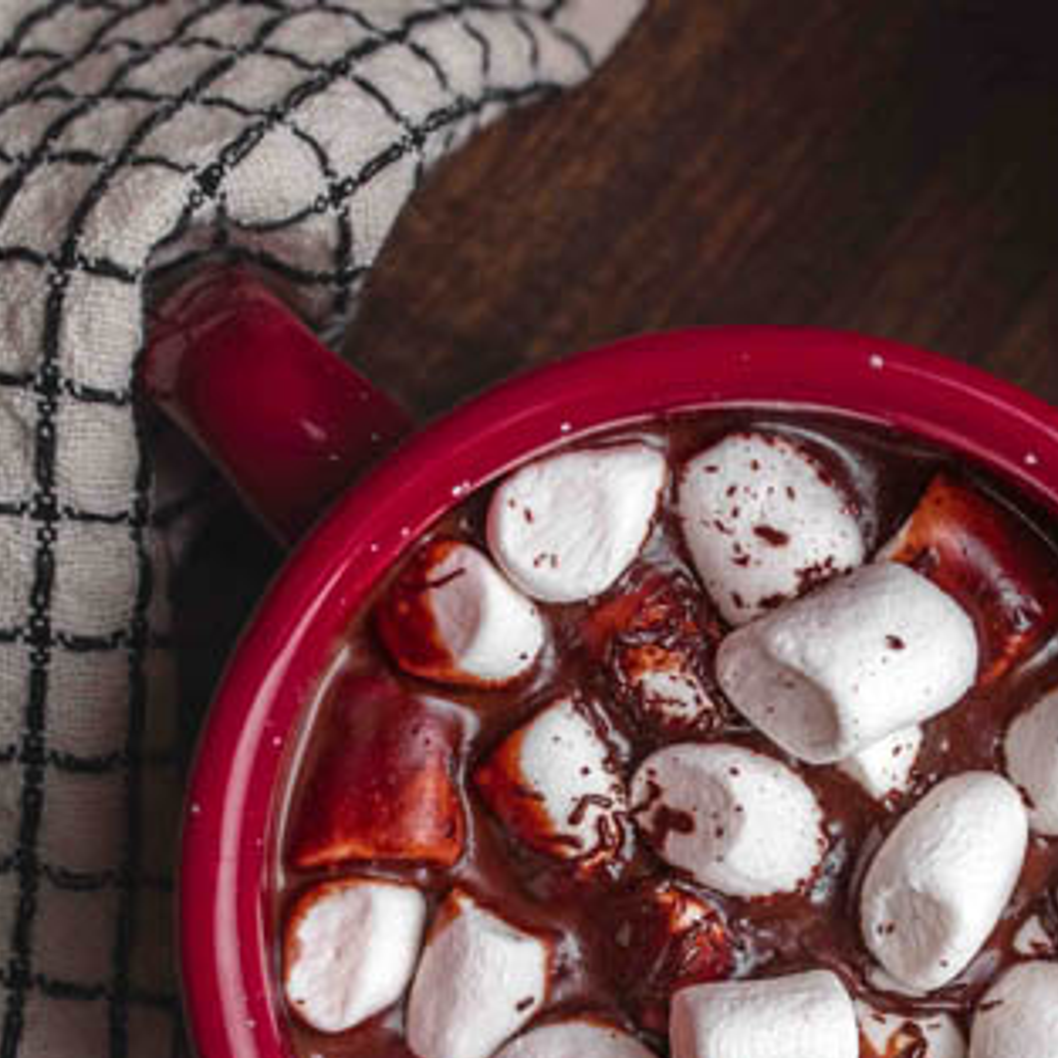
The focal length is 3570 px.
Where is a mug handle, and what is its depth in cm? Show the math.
Location: (265, 397)
Edge pixels: (167, 295), (349, 481)
Apparent size = sqrt((349 - 167)^2 + (481 - 295)^2) = 260 px
Physical size ≈ 1.9 cm
Distance from the camera = focal length * physical size / apparent size = 3570 * 1.9 / 260 = 26.1 cm
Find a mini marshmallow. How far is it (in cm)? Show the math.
Location: (850, 664)
Edge pixels: (725, 698), (971, 627)
Apparent size = sqrt((971 - 725)^2 + (698 - 627)^2) = 256 px
Physical size ≈ 1.9 cm
Distance from the camera = focal length * physical size / apparent size = 3570 * 1.9 / 256 = 26.5 cm
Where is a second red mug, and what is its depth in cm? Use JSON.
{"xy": [305, 623], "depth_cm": 26.0}
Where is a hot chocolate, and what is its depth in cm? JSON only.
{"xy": [748, 894], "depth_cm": 26.7}
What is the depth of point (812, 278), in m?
0.319
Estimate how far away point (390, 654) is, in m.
0.269
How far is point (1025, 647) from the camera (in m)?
0.272
